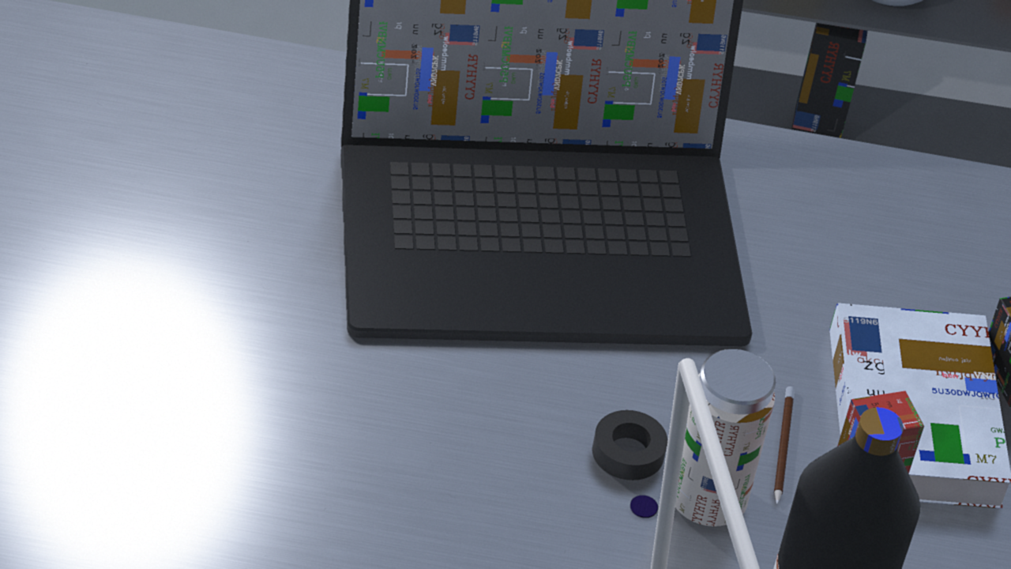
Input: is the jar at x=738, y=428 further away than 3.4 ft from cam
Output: yes
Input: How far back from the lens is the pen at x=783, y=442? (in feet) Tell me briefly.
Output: I'd estimate 7.2 ft.
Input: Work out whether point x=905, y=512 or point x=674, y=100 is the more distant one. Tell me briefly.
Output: I'd go with point x=674, y=100.
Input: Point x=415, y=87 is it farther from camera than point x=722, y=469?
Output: yes
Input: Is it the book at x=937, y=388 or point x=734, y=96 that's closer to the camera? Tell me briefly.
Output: The nearer one is the book at x=937, y=388.
